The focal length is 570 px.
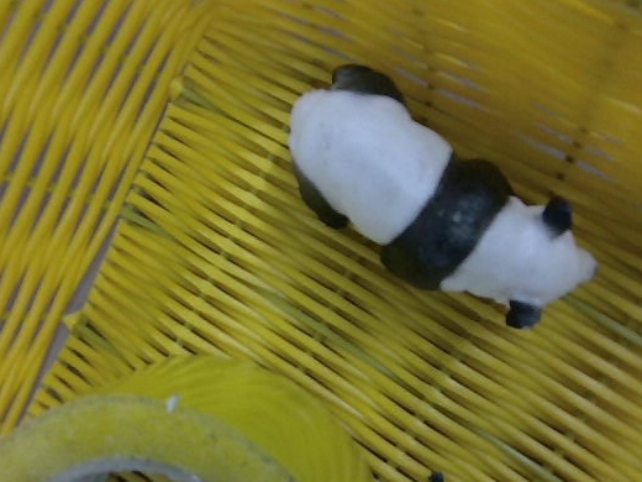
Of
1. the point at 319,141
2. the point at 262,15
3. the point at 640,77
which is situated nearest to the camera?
the point at 640,77

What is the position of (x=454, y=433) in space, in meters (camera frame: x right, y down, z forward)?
(0.040, 0.057, 0.167)

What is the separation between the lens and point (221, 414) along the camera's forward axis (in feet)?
0.447

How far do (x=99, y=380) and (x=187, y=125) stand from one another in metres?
0.090

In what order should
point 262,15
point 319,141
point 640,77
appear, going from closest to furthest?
point 640,77 < point 319,141 < point 262,15

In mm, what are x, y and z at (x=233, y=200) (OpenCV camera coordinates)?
(-28, -13, 183)

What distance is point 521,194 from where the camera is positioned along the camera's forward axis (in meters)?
0.161

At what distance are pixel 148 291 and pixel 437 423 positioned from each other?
10.0 centimetres

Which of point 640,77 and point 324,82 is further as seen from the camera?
point 324,82

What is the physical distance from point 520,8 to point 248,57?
8.8cm

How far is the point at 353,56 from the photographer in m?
0.166

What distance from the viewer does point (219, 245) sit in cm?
18.1

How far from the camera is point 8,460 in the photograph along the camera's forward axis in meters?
0.141

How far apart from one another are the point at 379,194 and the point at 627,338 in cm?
8.5

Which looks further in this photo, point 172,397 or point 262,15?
point 262,15

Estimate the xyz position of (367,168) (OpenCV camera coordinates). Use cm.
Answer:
(1.0, -1.6, 13.0)

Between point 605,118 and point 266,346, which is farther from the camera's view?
point 266,346

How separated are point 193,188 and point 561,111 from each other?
10.9 cm

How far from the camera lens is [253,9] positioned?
17.0 cm

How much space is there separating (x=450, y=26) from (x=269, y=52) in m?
0.063

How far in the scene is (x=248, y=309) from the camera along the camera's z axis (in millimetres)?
180

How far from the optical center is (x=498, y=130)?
0.525 feet

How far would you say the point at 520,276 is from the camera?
12.7 centimetres
